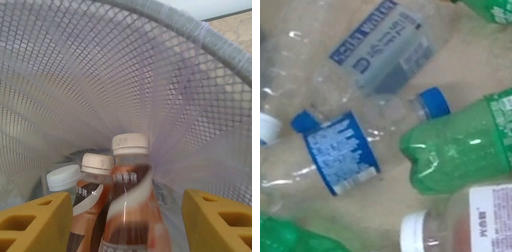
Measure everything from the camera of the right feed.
the surface at 471,250 z-depth	294 mm
the surface at 326,197 distance to camera	366 mm
the surface at 273,4 range from camera	557 mm
lens-to-surface at 294,57 distance	428 mm
distance camera to the surface at 419,227	315 mm
the surface at 375,120 camera range	355 mm
